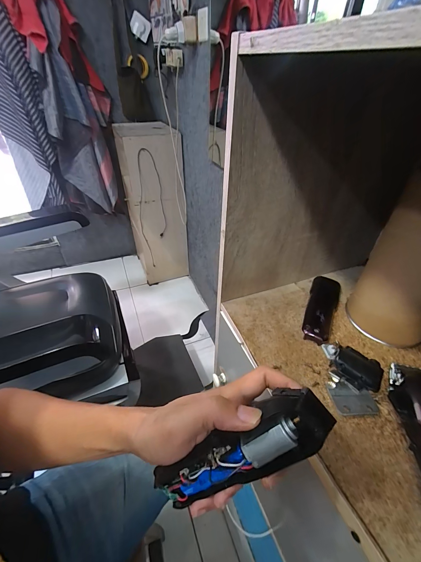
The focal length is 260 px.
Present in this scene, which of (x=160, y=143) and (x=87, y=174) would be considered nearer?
(x=160, y=143)

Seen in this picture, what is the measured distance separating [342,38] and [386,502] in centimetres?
32.6

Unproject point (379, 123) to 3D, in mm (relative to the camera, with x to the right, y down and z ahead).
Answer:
(179, -166, 271)

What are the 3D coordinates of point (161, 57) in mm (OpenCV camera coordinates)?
(-219, -998, 1147)

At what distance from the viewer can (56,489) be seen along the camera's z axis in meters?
0.43

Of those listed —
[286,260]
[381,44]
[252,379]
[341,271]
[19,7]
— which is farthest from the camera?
[19,7]

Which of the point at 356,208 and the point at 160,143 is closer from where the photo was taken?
the point at 356,208

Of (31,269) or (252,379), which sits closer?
(252,379)

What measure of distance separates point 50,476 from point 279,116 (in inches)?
25.95

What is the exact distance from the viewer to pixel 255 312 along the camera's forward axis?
0.38 m

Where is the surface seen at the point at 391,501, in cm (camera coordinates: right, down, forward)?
(15.1, 18.4, 21.4)

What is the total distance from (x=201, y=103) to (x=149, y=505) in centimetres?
126.0

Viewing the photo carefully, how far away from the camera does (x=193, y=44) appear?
0.94 meters

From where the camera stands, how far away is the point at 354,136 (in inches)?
10.98

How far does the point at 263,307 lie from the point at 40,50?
1.44 m

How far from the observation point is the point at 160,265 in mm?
1720

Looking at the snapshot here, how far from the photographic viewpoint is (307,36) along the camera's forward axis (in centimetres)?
14.4

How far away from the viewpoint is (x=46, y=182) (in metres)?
1.41

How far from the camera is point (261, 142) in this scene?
0.859 feet

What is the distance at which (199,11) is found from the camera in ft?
2.77

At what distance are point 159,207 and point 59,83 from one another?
0.69 m

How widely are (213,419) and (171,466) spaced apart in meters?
0.07

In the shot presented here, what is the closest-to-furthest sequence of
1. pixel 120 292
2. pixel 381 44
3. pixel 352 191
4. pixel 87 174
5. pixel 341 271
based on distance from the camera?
pixel 381 44, pixel 352 191, pixel 341 271, pixel 87 174, pixel 120 292
